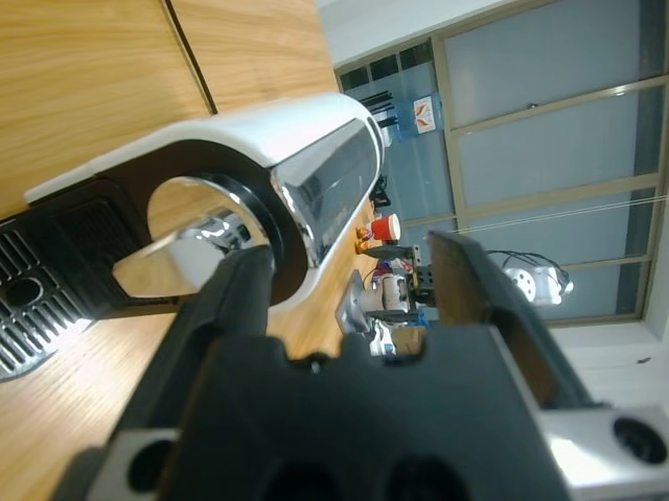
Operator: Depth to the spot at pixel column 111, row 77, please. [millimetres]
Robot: 279 mm
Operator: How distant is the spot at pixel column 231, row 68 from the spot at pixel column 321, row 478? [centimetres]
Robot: 53.5 cm
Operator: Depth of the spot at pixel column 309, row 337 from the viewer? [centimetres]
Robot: 56.3 cm
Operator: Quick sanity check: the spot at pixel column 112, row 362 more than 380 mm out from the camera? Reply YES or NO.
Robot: NO
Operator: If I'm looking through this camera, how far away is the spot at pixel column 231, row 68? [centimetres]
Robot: 44.2 cm
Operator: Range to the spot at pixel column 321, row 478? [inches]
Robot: 1.6 in
